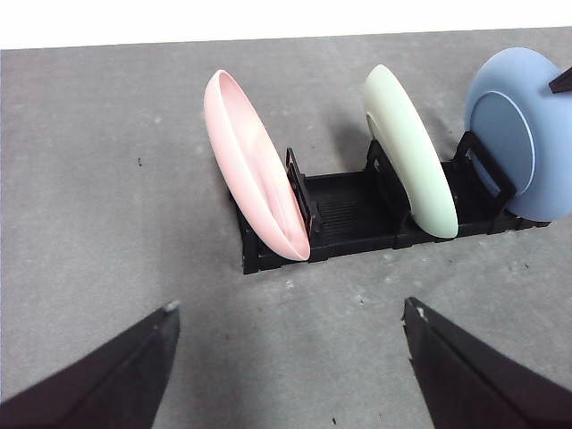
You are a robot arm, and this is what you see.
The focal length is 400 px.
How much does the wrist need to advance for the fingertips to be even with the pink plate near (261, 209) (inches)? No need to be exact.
7 in.
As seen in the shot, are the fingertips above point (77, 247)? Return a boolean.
False.
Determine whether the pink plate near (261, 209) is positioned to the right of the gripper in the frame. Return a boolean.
False
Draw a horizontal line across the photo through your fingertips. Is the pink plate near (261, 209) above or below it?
Above.
